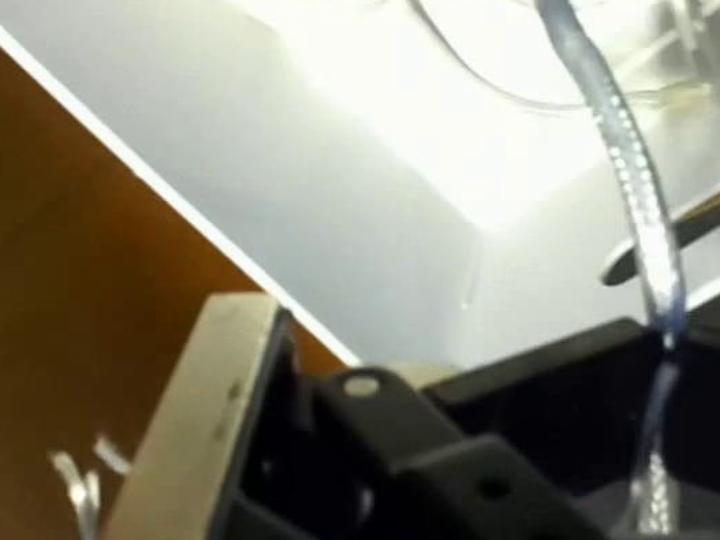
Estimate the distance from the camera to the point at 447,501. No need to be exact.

Approx. 92 mm.

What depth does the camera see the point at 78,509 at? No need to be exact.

Approx. 451 mm.

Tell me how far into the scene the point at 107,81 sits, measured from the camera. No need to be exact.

Approx. 426 mm.

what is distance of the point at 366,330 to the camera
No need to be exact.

Approx. 456 mm.

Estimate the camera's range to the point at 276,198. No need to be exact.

Approx. 468 mm.

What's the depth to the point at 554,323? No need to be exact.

Approx. 457 mm.

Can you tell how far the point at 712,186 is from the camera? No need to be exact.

Approx. 440 mm.

